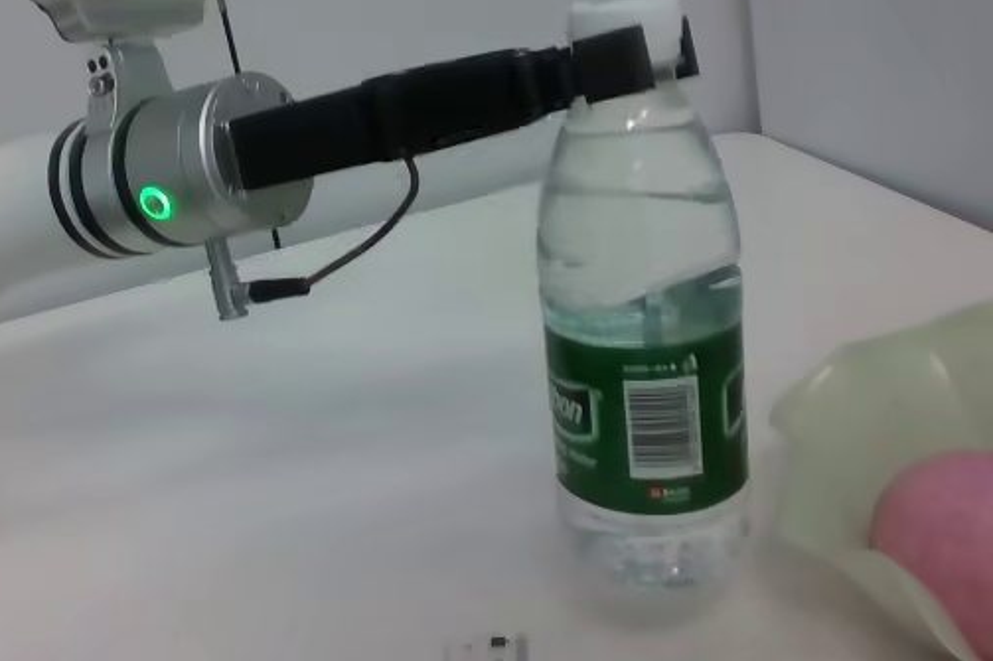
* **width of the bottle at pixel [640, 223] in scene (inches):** 2.5
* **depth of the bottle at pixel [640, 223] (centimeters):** 37.4
